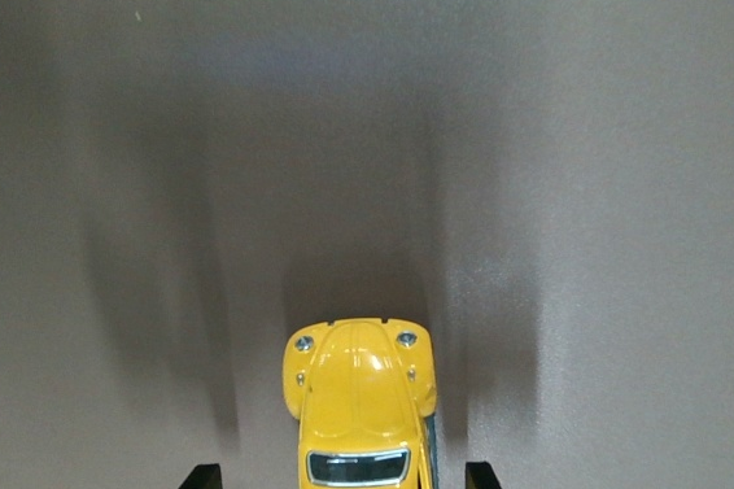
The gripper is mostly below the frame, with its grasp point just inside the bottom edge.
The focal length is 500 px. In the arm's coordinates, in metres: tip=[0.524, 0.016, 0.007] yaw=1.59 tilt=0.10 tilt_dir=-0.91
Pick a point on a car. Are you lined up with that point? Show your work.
Car: at (363, 462)
Where the gripper would land: (345, 476)
Gap right in the image: about 0.010 m
Gap up in the image: about 0.024 m
Image right, in the arm's axes = (cos(yaw), sin(yaw)) = (cos(1.59), sin(1.59)) = (-0.019, 1.000)
Image up, in the arm's axes = (-sin(yaw), cos(yaw)) = (-1.000, -0.019)
Move = gap right * image right + gap up * image up = 0.010 * (-0.019, 1.000) + 0.024 * (-1.000, -0.019) = (-0.024, 0.010) m
Target = tip + move = (0.524, 0.016) + (-0.024, 0.010) = (0.500, 0.026) m
Distance to move = sqrt((-0.024)^2 + 0.010^2) = 0.026 m
Lined up (within 0.02 m)? 0.026 >= 0.02, so no
